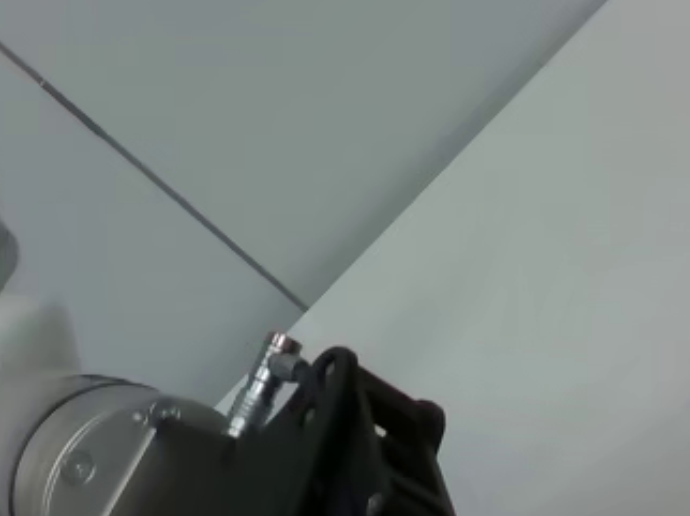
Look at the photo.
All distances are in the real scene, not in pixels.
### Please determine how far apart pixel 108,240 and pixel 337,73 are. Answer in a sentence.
I'd say 165 millimetres.

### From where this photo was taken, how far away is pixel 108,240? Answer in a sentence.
It's about 749 millimetres away.

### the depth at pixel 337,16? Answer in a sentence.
Pixel 337,16 sits about 740 millimetres away.

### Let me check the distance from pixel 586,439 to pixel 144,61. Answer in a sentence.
It's about 326 millimetres.

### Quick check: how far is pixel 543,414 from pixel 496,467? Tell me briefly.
Straight line: 31 millimetres.

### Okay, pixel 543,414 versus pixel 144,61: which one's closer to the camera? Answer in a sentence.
Pixel 543,414 is nearer the lens.

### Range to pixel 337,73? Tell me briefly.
About 754 millimetres from the camera.

